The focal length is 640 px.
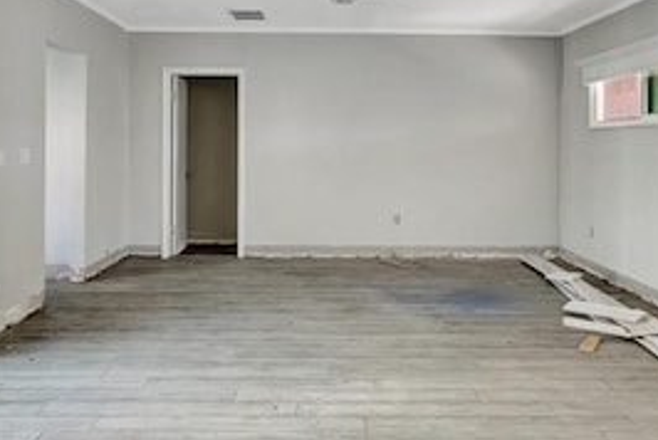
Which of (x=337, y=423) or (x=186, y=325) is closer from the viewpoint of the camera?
(x=337, y=423)

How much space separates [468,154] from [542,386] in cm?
392

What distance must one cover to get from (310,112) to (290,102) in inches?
9.6

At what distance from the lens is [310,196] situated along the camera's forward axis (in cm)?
713

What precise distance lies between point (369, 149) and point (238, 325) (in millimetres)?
3056

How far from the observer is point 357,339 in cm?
430

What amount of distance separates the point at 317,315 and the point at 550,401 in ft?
6.44

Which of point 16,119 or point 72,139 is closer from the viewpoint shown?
point 16,119

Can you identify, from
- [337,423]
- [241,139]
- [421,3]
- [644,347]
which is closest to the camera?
[337,423]

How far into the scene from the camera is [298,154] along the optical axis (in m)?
7.07

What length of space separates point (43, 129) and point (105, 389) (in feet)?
7.48

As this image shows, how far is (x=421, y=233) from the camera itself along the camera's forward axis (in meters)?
7.17

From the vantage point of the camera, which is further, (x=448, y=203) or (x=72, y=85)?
(x=448, y=203)

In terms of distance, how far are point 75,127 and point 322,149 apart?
8.38 ft

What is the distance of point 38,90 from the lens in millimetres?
4673

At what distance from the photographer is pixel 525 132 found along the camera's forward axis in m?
7.01

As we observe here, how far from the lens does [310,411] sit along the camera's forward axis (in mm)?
3196

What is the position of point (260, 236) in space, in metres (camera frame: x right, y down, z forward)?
(-0.74, 0.12, 7.16)

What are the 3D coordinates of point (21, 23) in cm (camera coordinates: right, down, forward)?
(-214, -139, 437)

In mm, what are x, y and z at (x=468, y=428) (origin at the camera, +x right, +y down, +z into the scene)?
(628, 908, 3018)

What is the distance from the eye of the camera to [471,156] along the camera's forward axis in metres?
7.05

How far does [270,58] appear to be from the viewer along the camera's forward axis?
6.90 meters

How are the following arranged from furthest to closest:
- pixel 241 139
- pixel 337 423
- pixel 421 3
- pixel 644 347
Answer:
pixel 241 139 → pixel 421 3 → pixel 644 347 → pixel 337 423
